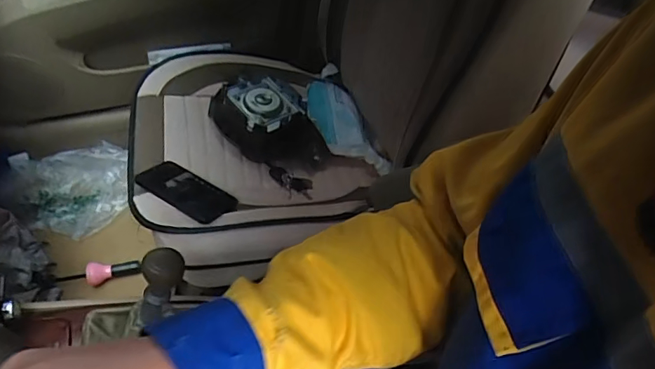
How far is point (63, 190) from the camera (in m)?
1.056
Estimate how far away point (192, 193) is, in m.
0.766
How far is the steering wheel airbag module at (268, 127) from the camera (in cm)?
90.8
